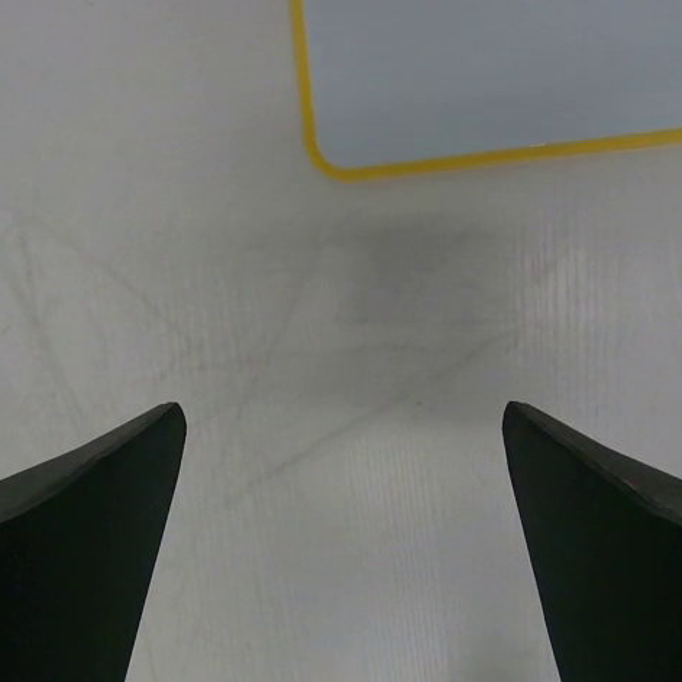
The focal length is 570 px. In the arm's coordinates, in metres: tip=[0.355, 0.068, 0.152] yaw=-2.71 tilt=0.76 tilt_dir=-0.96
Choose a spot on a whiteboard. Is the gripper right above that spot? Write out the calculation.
Whiteboard: pixel (417, 84)
Going straight down, the gripper lands at: (390, 348)
Error right in the image ≈ 0.012 m
Error up in the image ≈ 0.127 m
Image right, in the arm's axes = (cos(yaw), sin(yaw)) = (cos(-2.71), sin(-2.71)) = (-0.908, -0.418)
Image up, in the arm's axes = (-sin(yaw), cos(yaw)) = (0.418, -0.908)
Move = error right * image right + error up * image up = 0.012 * (-0.908, -0.418) + 0.127 * (0.418, -0.908) = (0.042, -0.120) m
New position = tip + move = (0.355, 0.068) + (0.042, -0.120) = (0.397, -0.052) m
Length of the move = sqrt(0.042^2 + (-0.120)^2) = 0.127 m
Lined up (within 0.02 m)? 0.127 >= 0.02, so no
